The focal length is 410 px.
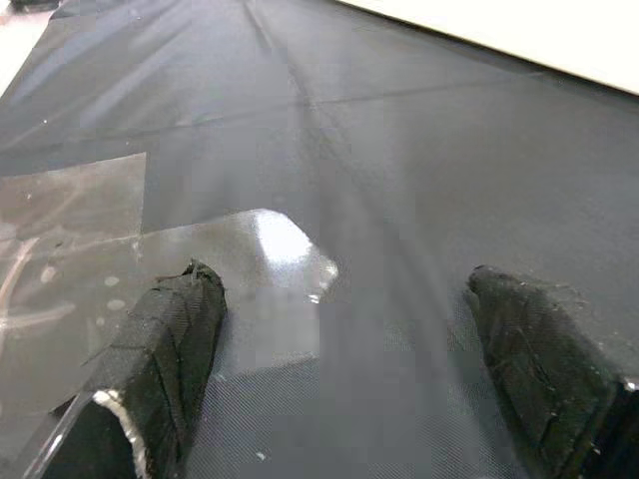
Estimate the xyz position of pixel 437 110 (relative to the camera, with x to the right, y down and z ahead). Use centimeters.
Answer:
(5.1, -5.8, 18.3)

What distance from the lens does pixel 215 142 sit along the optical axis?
17.2 centimetres

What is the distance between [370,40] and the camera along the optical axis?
0.237 metres

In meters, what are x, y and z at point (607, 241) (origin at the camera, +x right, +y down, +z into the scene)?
(0.085, 0.000, 0.121)

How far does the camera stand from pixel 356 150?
16.3 cm

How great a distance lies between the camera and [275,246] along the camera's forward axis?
5.05 inches

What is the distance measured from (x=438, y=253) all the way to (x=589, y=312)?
0.056 metres

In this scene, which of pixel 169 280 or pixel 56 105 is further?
pixel 56 105

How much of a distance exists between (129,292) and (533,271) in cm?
11.5

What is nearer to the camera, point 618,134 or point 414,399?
point 414,399

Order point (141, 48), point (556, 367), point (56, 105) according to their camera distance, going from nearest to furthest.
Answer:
point (556, 367) → point (56, 105) → point (141, 48)

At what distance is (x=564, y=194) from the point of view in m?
0.138

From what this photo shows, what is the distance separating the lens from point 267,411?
0.090m

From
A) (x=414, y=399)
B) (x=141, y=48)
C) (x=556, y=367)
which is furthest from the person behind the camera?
(x=141, y=48)

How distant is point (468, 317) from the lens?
10.5 centimetres

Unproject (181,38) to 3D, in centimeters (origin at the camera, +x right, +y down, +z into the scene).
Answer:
(-8.8, -12.5, 25.1)

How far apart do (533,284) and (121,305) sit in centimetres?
10.3

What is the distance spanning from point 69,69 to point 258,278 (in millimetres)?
196

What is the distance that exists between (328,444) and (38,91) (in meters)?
0.229

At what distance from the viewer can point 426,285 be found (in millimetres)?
113

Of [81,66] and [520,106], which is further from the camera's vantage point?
[81,66]

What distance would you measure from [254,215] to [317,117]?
6.6 cm

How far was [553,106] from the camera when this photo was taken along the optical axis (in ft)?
0.594
